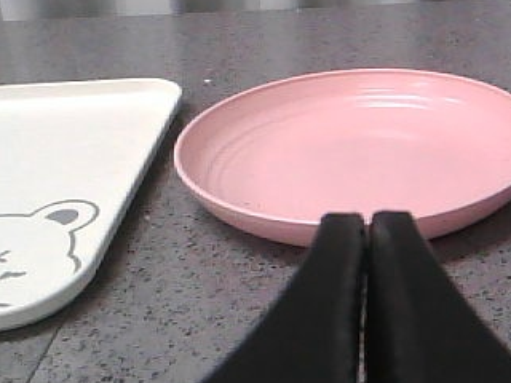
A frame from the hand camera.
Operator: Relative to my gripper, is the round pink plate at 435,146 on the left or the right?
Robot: right
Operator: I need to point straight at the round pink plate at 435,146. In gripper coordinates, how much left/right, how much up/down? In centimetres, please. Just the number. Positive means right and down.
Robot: 4.1, 12.8
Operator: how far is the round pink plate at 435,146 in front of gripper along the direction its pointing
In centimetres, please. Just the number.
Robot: 30.3
